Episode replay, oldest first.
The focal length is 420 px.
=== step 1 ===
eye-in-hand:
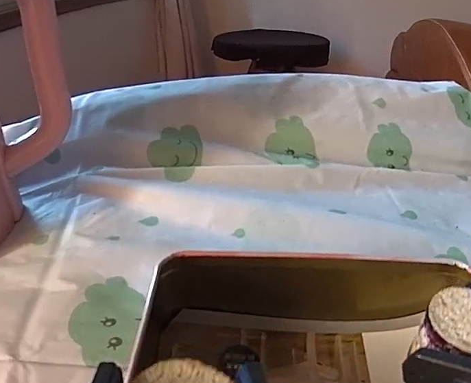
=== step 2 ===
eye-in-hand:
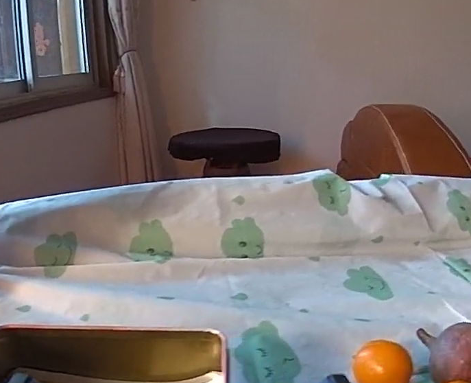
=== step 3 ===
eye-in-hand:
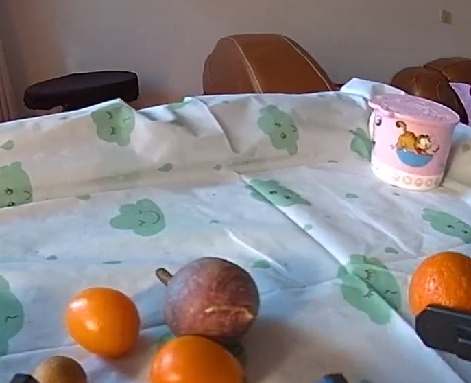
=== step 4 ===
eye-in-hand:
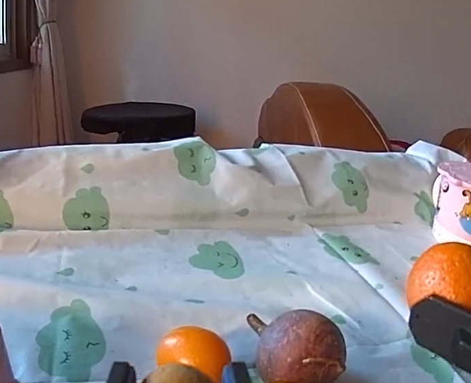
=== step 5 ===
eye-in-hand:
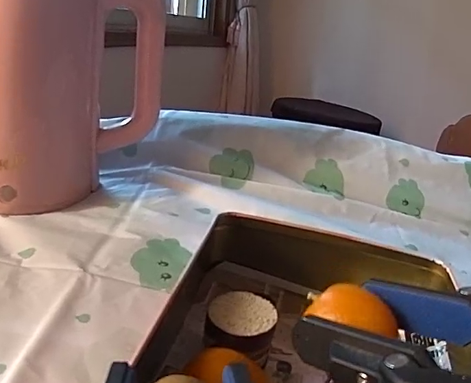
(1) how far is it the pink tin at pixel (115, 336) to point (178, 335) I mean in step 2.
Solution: I'd say 3.8 centimeters.
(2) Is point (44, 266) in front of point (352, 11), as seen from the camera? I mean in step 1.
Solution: yes
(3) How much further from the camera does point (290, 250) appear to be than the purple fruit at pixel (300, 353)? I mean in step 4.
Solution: Point (290, 250) sits 18.8 centimeters further back.
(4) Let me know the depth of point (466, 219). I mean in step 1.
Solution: About 29.9 centimeters.
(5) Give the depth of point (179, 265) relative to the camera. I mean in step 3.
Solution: It's 27.3 centimeters away.
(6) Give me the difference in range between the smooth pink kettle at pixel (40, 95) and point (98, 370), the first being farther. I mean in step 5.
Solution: It's 12.6 centimeters deeper.
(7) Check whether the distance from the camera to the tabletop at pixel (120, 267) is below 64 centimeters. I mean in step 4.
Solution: yes
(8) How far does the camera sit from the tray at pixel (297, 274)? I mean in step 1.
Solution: The tray at pixel (297, 274) sits about 18.6 centimeters away.
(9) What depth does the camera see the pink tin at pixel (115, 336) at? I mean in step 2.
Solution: It's 22.6 centimeters away.
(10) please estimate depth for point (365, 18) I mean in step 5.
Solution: Somewhere near 232.7 centimeters.
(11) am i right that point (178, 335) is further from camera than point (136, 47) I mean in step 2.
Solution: no
